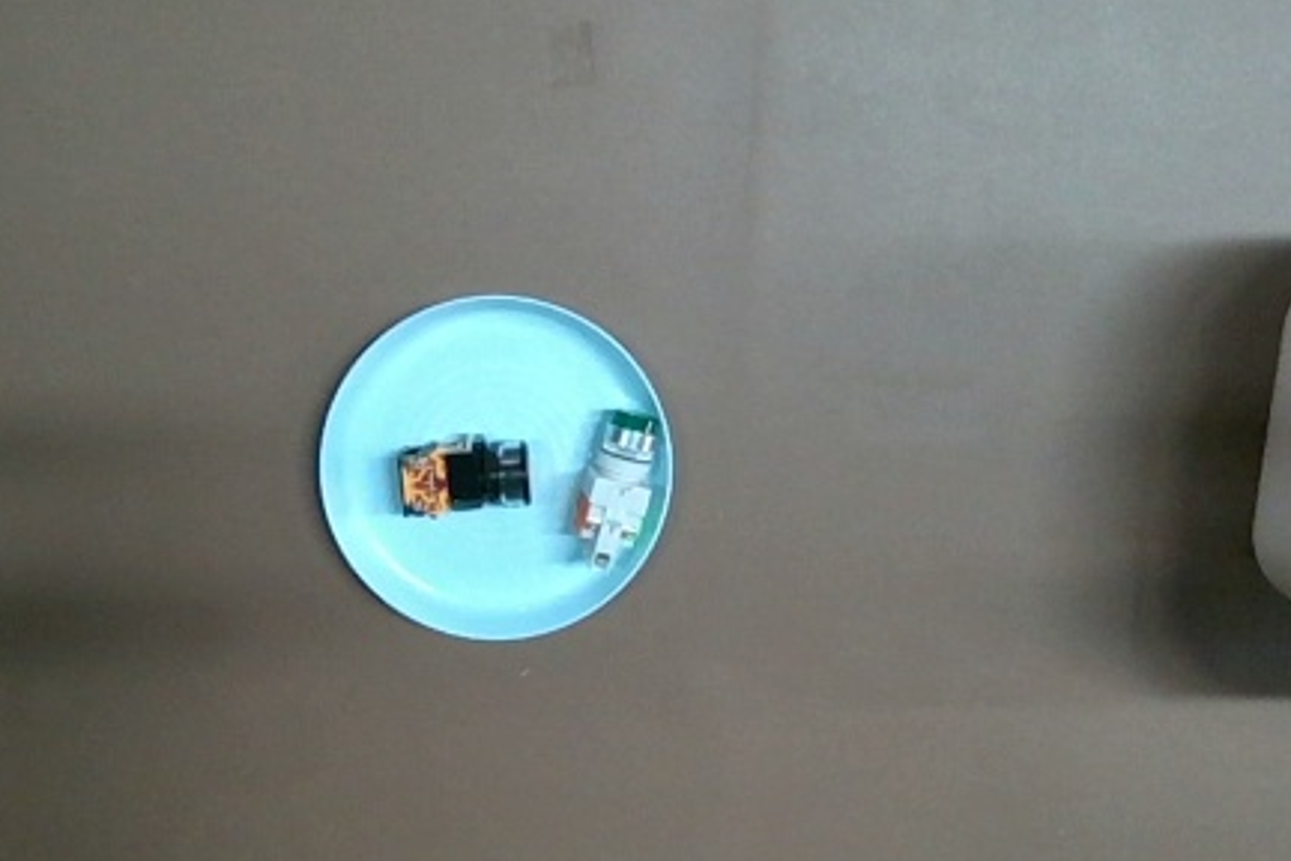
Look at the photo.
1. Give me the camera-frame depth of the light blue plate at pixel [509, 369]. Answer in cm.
61.3
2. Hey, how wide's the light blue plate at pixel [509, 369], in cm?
18.4
